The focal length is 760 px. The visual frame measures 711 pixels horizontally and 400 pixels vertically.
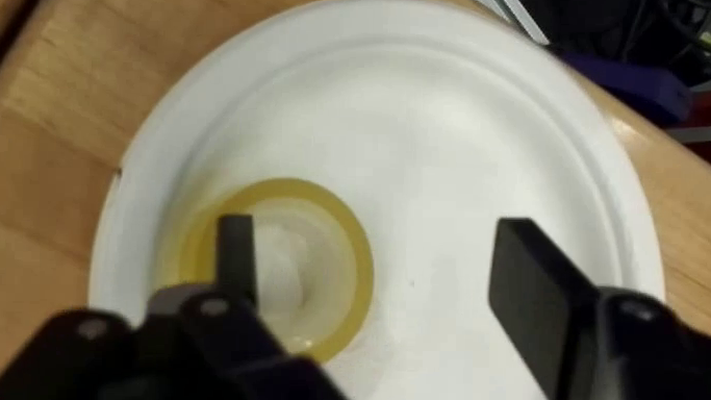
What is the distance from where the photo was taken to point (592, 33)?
0.548m

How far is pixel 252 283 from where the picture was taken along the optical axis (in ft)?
0.440

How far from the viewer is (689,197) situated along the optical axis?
0.270 metres

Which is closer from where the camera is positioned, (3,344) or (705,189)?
(3,344)

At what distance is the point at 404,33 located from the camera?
0.195 m

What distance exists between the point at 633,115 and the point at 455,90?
0.282ft

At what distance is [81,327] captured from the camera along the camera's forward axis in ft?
0.356

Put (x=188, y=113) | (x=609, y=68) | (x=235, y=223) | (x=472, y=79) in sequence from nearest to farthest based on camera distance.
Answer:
(x=235, y=223) → (x=188, y=113) → (x=472, y=79) → (x=609, y=68)

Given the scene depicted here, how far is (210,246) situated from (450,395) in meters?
0.077

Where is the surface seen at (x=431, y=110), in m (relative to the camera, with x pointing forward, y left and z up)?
(0.207, -0.020, 0.024)

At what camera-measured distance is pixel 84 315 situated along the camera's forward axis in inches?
4.38

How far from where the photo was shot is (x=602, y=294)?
0.453ft

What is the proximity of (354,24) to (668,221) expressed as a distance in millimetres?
135

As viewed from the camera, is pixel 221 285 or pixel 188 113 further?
pixel 188 113

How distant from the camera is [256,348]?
0.111m

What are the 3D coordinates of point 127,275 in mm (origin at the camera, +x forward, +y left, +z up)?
(166, 51, -17)

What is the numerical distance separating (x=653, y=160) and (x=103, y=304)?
184 mm
